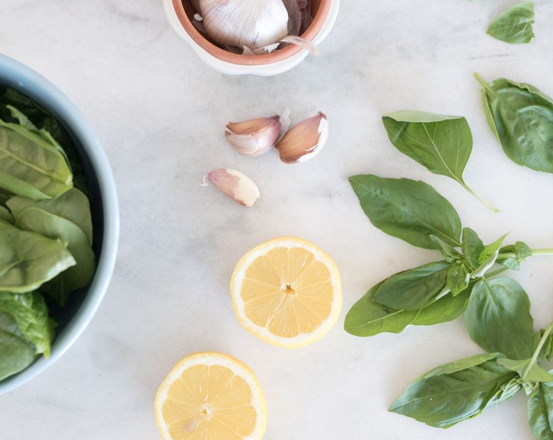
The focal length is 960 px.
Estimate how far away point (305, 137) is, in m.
0.505
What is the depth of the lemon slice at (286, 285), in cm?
50.2
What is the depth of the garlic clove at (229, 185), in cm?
50.5
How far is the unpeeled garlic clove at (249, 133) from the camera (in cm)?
50.2
